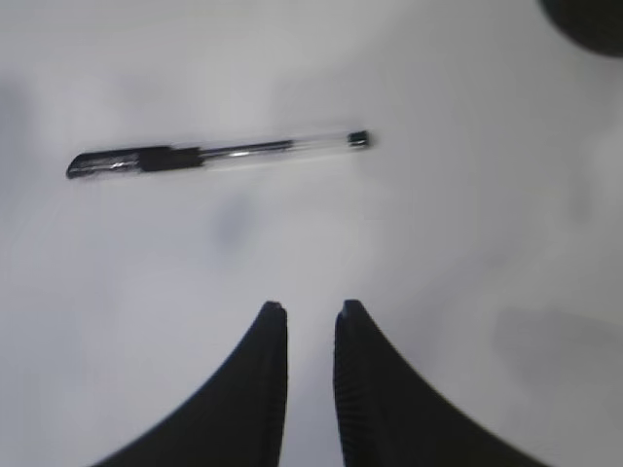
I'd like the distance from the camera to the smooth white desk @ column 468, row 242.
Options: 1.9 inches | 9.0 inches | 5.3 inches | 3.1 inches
9.0 inches
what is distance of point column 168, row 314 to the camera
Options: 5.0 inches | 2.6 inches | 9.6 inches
9.6 inches
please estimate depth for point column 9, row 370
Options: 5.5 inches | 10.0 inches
10.0 inches
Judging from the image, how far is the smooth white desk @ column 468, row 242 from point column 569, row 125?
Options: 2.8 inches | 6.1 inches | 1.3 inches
2.8 inches
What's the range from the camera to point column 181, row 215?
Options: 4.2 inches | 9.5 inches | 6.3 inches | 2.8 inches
9.5 inches
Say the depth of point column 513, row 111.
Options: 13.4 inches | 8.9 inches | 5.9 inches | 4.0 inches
8.9 inches
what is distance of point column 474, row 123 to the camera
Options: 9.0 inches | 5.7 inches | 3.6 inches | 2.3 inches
9.0 inches
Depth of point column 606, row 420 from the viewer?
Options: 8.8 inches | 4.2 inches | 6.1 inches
8.8 inches
